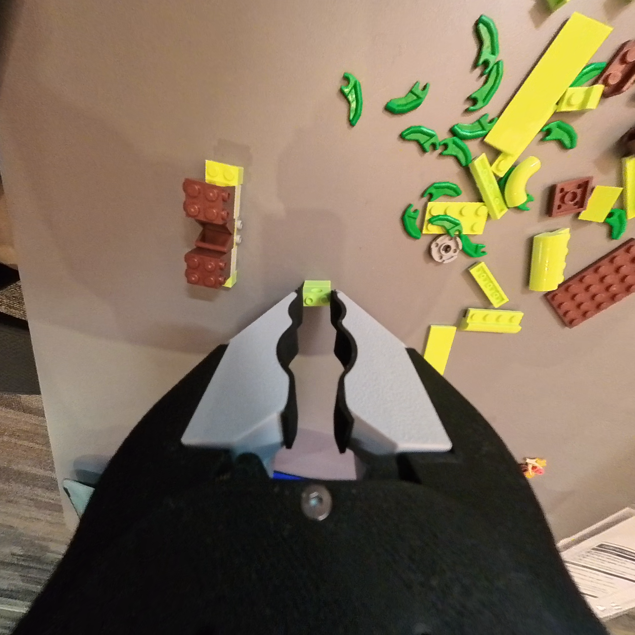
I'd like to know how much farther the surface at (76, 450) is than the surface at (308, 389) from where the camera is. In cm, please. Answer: 4.6 centimetres.
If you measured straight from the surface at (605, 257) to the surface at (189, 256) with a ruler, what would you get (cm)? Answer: 22.5 centimetres.
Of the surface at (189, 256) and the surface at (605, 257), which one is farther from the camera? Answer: The surface at (605, 257).
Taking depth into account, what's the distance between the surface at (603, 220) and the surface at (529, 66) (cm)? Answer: 8.6 centimetres.
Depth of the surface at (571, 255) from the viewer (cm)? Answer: 15.2 centimetres.
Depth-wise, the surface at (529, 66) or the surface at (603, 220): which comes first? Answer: The surface at (529, 66).
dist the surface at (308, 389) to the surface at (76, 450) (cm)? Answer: 23.8 centimetres.
